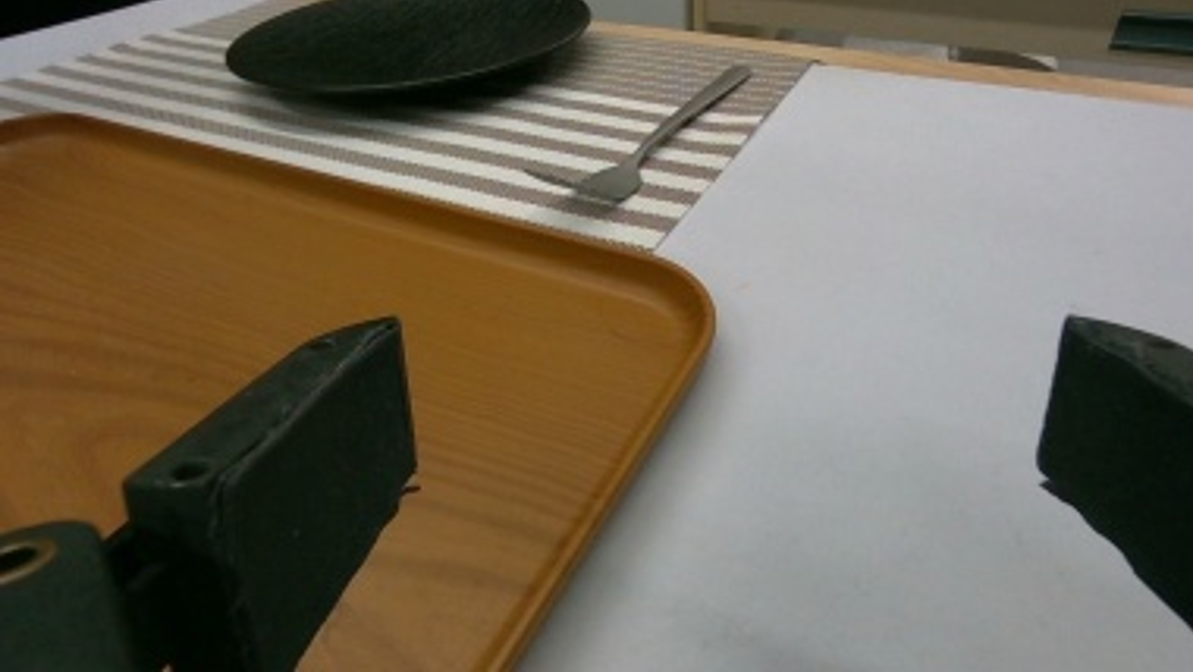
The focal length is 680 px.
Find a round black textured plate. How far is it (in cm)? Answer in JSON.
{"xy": [447, 32], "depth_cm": 43.5}
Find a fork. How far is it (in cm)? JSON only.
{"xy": [613, 183], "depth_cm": 28.8}
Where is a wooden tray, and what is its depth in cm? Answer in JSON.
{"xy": [193, 255], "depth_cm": 25.0}
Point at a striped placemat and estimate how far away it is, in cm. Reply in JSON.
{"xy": [450, 146], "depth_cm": 32.5}
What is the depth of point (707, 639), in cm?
13.6
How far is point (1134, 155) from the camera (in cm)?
30.0
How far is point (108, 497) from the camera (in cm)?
16.3
